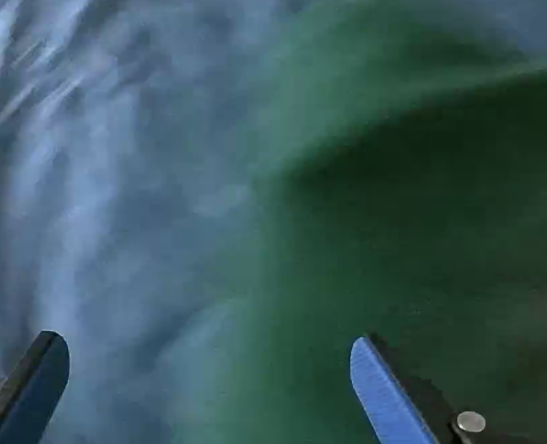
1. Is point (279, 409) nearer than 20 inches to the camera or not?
yes
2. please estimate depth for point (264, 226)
approx. 10.2 inches
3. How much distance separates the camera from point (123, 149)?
approx. 11.6 inches
